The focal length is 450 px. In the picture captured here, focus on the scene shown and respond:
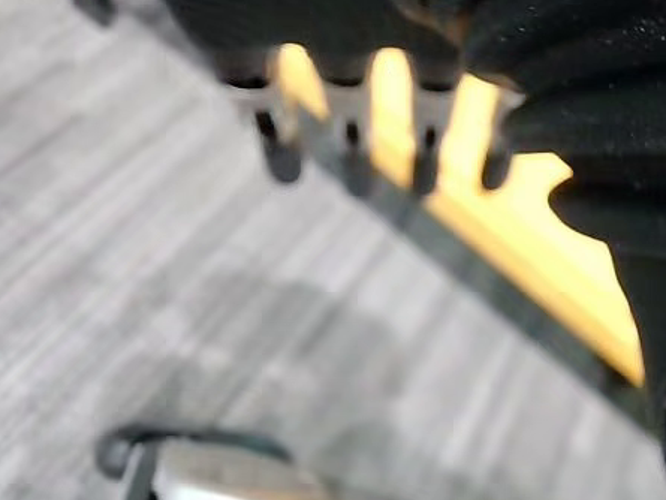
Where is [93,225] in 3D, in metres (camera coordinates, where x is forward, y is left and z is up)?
(0.517, 0.259, 0.025)

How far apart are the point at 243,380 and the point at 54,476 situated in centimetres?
18.7

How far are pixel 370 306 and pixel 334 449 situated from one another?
0.579ft

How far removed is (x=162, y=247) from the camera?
1.725 ft

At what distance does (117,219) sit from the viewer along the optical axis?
52.4cm

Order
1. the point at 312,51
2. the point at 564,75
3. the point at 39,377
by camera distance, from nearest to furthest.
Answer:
the point at 564,75 < the point at 312,51 < the point at 39,377

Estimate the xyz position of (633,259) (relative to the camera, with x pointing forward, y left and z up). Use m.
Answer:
(0.066, -0.047, -0.001)

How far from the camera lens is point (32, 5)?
0.580 m

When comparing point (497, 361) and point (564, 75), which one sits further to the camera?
point (497, 361)

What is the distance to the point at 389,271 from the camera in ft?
1.938

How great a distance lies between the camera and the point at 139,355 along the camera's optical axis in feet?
1.580

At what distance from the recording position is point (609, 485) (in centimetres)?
57.8

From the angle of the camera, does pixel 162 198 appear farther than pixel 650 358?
Yes

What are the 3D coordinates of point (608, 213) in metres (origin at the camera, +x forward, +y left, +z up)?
(0.065, -0.042, 0.006)

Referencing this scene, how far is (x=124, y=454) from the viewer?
445mm

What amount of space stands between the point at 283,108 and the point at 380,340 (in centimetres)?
44.3

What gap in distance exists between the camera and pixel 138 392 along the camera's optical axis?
0.469m

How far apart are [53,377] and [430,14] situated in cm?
50.7

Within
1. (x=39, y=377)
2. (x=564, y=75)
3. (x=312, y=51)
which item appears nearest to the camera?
(x=564, y=75)

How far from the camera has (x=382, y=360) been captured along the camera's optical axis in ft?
1.796

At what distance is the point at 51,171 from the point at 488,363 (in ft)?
1.880

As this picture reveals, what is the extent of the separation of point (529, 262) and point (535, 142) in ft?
1.361

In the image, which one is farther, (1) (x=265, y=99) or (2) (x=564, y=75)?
(1) (x=265, y=99)
